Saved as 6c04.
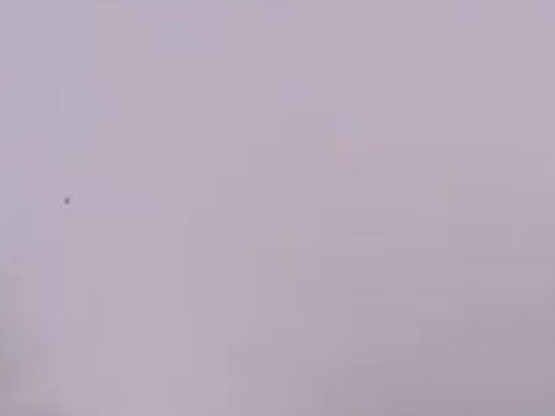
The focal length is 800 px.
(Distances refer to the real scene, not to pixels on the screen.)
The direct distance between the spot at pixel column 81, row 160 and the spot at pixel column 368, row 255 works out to 9.1 cm.
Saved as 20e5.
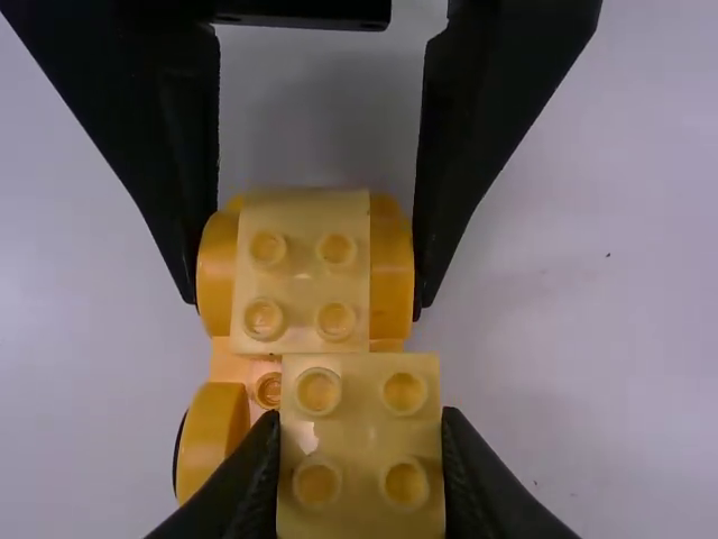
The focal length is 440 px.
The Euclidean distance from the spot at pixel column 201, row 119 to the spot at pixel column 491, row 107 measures 7.0 cm.
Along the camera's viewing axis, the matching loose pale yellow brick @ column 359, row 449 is 8.2 cm out.
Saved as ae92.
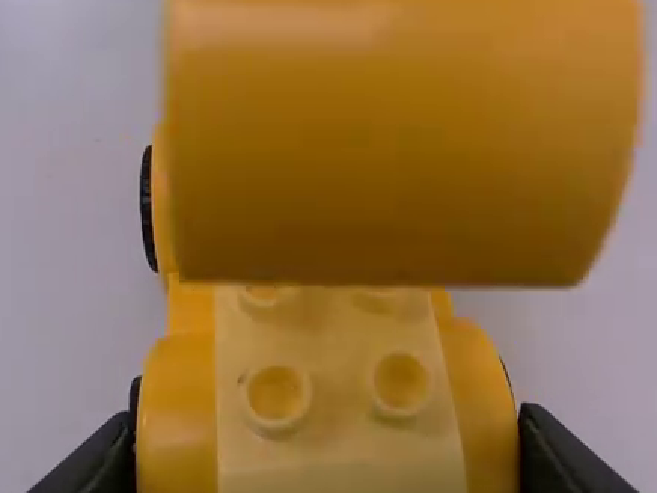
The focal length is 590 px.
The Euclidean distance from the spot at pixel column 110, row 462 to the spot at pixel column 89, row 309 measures 5.8 cm.
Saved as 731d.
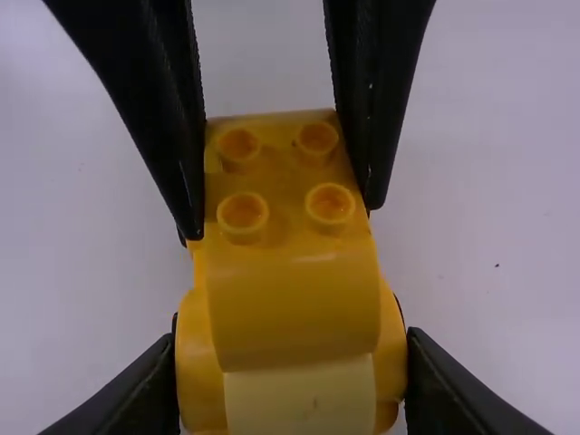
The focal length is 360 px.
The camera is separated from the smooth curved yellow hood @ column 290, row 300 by 6.8 cm.
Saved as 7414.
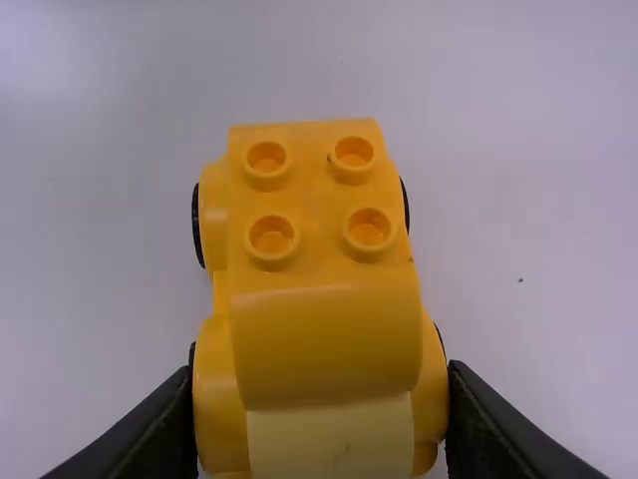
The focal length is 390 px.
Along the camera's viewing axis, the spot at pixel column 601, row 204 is 14.2 cm out.
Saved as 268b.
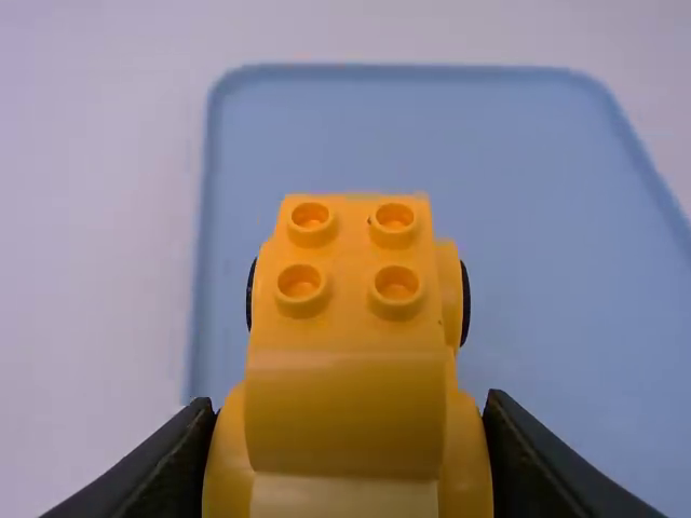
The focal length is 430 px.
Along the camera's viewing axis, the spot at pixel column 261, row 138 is 25.9 cm out.
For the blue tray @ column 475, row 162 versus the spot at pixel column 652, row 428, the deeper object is the blue tray @ column 475, row 162.
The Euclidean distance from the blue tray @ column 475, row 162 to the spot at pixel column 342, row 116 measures 9.0 cm.
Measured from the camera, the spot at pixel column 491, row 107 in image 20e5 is 8.5 cm away.
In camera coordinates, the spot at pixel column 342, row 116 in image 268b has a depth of 27.4 cm.
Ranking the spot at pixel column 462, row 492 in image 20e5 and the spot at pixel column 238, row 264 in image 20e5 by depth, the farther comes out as the spot at pixel column 238, row 264 in image 20e5.
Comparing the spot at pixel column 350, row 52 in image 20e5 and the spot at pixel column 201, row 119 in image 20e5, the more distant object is the spot at pixel column 350, row 52 in image 20e5.
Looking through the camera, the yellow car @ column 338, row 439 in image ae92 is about 7.2 cm away.
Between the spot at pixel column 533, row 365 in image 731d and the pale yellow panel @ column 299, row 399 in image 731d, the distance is 8.2 cm.
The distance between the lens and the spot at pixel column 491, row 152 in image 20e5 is 9.1 cm.
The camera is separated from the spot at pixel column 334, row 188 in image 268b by 24.6 cm.
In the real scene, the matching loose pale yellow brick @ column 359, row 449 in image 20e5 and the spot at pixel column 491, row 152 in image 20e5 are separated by 6.5 cm, point to point.
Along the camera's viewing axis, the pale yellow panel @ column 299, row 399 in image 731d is 7.3 cm out.
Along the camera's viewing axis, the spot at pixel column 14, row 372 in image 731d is 10.2 cm out.
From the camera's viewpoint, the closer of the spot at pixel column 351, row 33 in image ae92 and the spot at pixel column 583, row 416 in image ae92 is the spot at pixel column 351, row 33 in image ae92.
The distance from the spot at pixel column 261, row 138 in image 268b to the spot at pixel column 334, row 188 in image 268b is 5.7 cm.
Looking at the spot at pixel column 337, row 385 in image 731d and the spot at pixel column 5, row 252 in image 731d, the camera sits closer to the spot at pixel column 337, row 385 in image 731d.
